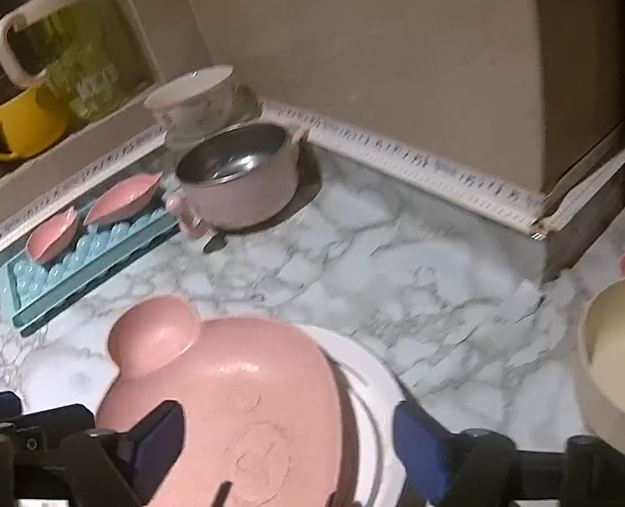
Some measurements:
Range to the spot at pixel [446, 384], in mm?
Roughly 309 mm
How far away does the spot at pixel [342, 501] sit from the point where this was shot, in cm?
Roughly 24.1 cm
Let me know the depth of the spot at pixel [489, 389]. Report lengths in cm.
Roughly 29.8 cm
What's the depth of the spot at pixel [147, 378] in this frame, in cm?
Roughly 31.5 cm
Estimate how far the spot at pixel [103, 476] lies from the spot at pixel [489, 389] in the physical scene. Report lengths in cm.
Roughly 27.7 cm
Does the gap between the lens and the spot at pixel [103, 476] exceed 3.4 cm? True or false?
True
